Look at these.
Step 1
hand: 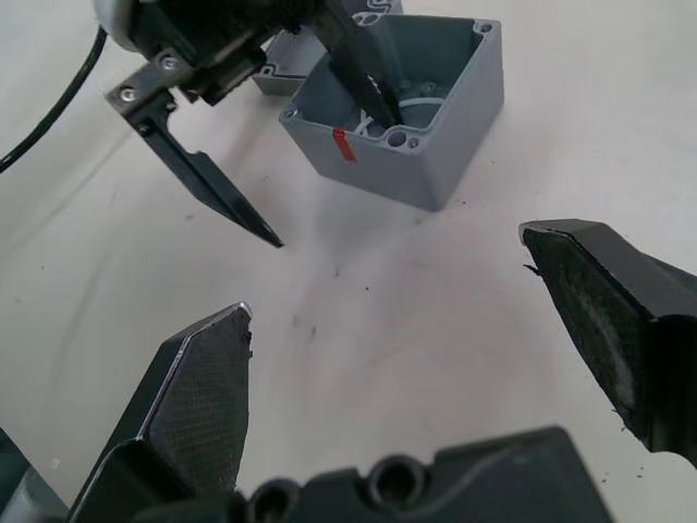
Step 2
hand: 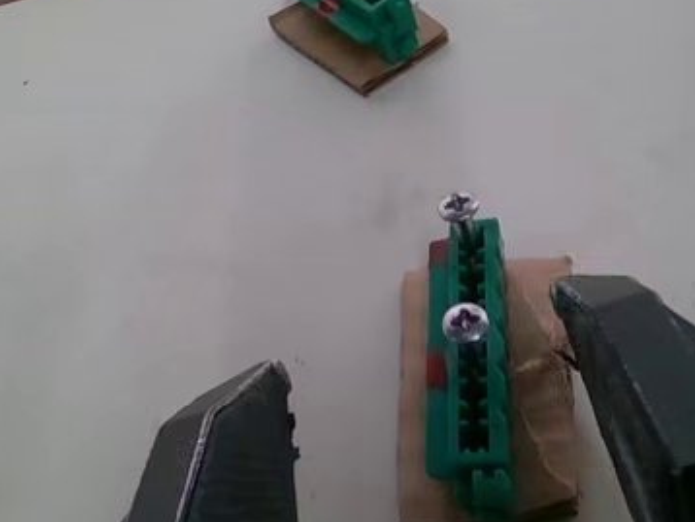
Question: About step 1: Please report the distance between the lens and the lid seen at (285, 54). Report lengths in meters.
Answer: Estimated at 0.258m.

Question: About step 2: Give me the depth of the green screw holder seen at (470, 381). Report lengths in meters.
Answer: 0.101m from the camera.

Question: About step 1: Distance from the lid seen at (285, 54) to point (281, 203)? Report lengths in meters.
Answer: Estimated: 0.108m.

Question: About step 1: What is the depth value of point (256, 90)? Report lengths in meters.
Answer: 0.256m or so.

